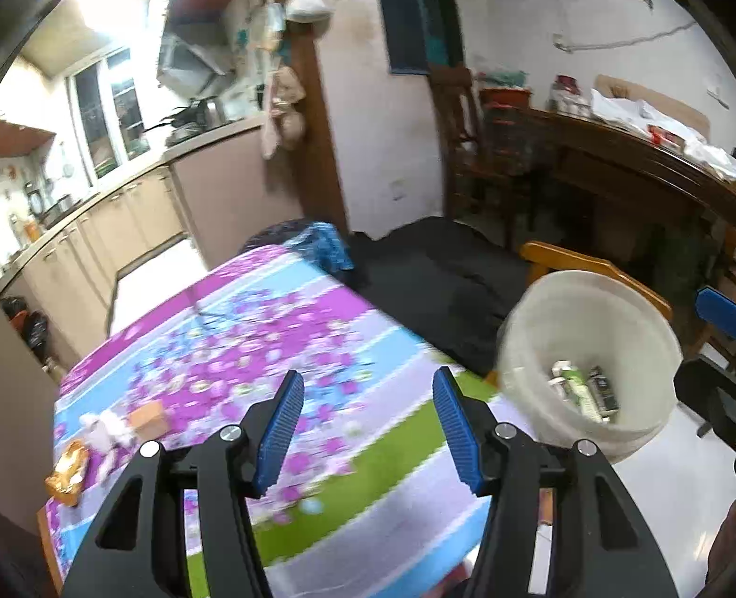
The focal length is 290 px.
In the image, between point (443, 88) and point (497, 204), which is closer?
point (443, 88)

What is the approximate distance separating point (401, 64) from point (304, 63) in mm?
492

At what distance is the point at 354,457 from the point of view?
0.727ft

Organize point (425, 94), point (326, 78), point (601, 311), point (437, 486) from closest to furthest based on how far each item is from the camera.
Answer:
point (437, 486)
point (601, 311)
point (326, 78)
point (425, 94)

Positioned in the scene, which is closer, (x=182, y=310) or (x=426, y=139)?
(x=182, y=310)

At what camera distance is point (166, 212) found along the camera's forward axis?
204.7 cm

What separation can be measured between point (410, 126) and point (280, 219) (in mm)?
766

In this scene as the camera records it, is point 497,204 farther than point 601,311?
Yes

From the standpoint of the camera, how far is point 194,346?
35.2cm

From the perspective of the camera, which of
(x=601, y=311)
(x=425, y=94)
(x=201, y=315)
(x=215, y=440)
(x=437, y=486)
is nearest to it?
(x=215, y=440)

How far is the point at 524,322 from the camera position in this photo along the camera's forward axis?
0.283m

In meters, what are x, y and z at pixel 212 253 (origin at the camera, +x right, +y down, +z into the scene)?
(-0.685, -0.202, 1.135)

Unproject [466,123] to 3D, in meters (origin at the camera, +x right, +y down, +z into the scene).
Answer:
(0.563, -1.006, 1.370)

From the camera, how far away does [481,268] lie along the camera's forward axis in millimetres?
993

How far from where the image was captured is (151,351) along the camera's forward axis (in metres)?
0.353

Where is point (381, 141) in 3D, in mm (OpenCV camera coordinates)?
(60, -687, 1129)

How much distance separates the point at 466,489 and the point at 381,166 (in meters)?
1.247

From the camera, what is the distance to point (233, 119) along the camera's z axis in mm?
1522

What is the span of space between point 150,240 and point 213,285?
2371 mm

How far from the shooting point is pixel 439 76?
1117 mm

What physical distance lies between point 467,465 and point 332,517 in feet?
0.576

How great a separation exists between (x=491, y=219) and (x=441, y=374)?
1.755 meters

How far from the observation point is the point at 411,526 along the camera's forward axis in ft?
0.552
